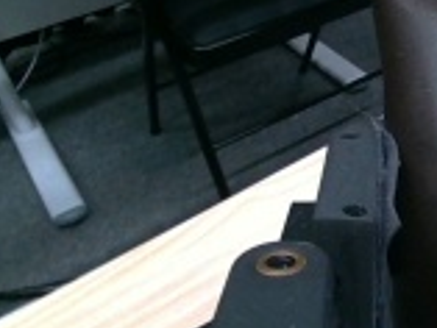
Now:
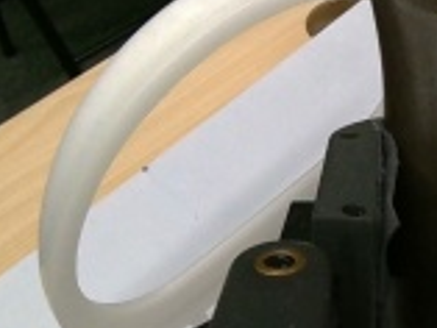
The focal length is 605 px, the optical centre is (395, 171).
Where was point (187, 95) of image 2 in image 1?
hidden
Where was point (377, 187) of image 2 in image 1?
on the gripper
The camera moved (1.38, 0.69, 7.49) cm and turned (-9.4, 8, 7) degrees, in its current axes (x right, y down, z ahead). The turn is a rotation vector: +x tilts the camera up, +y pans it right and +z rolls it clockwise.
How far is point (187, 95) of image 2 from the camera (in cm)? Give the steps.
Same point in image 1: hidden, so can't triangulate
Estimated depth: about 28.9 cm
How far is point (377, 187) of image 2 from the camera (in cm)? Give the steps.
Same point in image 1: it moves with the camera, so can't triangulate
Estimated depth: about 8.7 cm
